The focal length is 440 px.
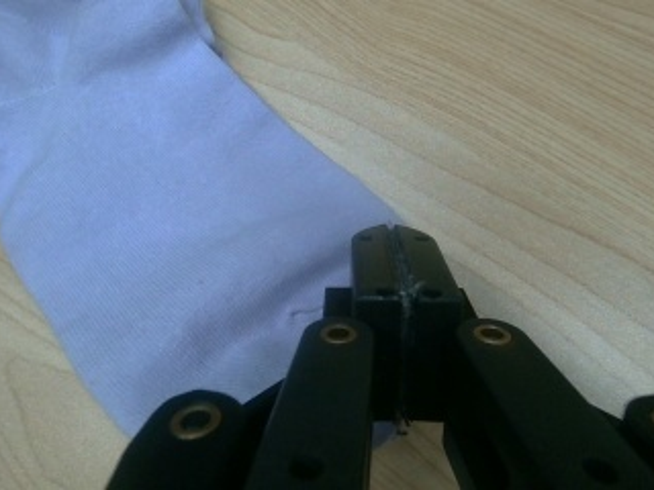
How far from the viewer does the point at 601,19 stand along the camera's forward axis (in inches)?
5.93

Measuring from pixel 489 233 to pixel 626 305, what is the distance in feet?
0.136

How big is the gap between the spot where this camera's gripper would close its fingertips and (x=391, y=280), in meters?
0.031

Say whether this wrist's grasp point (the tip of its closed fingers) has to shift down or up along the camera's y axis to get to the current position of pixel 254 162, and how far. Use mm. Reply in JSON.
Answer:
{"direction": "up", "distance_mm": 33}

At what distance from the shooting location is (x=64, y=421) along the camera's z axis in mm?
117

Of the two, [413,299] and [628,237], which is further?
[628,237]

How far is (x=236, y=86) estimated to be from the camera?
0.472ft

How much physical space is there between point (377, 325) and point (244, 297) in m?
0.054

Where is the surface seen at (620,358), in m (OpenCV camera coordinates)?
(0.078, 0.030, 0.114)

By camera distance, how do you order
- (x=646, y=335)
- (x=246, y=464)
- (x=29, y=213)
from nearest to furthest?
(x=246, y=464) → (x=646, y=335) → (x=29, y=213)

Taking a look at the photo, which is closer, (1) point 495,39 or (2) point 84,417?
(2) point 84,417

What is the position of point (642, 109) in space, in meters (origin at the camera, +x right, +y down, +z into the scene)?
(0.102, -0.044, 0.138)

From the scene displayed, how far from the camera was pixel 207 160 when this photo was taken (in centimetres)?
13.6

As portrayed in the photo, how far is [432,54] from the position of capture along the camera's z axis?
14.9cm

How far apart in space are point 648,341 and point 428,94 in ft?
0.317

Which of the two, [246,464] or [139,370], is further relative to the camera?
[139,370]

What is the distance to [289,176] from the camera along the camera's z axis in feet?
0.436

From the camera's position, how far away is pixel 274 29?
0.512 feet

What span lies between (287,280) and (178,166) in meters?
0.053

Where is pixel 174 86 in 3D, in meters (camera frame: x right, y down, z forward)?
(-0.049, -0.051, 0.143)

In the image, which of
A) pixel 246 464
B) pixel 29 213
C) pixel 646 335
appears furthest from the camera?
pixel 29 213

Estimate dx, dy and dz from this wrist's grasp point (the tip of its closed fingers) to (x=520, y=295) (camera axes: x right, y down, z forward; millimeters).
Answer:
(40, 5, 9)

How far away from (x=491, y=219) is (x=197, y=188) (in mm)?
87

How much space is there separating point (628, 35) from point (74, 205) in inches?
7.45

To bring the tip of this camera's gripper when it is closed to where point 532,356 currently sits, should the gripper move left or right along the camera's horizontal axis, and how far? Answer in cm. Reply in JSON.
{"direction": "right", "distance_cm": 1.8}

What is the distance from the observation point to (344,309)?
86 millimetres

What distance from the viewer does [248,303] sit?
11.9 cm
